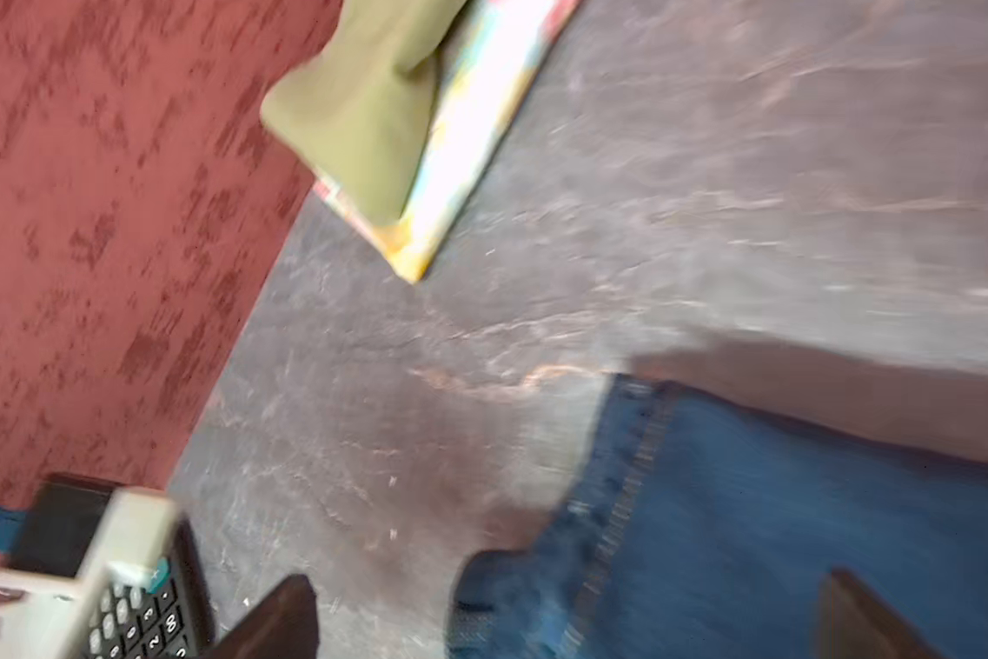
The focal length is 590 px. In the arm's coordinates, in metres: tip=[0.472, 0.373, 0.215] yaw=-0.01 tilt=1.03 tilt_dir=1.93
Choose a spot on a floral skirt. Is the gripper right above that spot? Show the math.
Floral skirt: at (500, 73)
Where the gripper would land: (788, 602)
Gap right in the picture ≈ -0.136 m
Gap up in the picture ≈ 0.300 m
Picture right, in the arm's axes = (cos(yaw), sin(yaw)) = (cos(-0.01), sin(-0.01)) = (1.000, -0.010)
Picture up, in the arm's axes = (-sin(yaw), cos(yaw)) = (0.010, 1.000)
Move = gap right · picture right + gap up · picture up = -0.136 · (1.000, -0.010) + 0.300 · (0.010, 1.000) = (-0.133, 0.301) m
Target = tip + move = (0.472, 0.373) + (-0.133, 0.301) = (0.339, 0.674) m
Length of the move = √((-0.133)² + 0.301²) = 0.329 m
Lined up (within 0.02 m)? 0.329 ≥ 0.02, so no
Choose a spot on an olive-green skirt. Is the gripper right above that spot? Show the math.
Olive-green skirt: at (401, 64)
Where the gripper would land: (788, 602)
Gap right in the picture ≈ -0.184 m
Gap up in the picture ≈ 0.292 m
Picture right, in the arm's axes = (cos(yaw), sin(yaw)) = (cos(-0.01), sin(-0.01)) = (1.000, -0.010)
Picture up, in the arm's axes = (-sin(yaw), cos(yaw)) = (0.010, 1.000)
Move = gap right · picture right + gap up · picture up = -0.184 · (1.000, -0.010) + 0.292 · (0.010, 1.000) = (-0.181, 0.294) m
Target = tip + move = (0.472, 0.373) + (-0.181, 0.294) = (0.291, 0.667) m
Length of the move = √((-0.181)² + 0.294²) = 0.345 m
Lined up (within 0.02 m)? 0.345 ≥ 0.02, so no
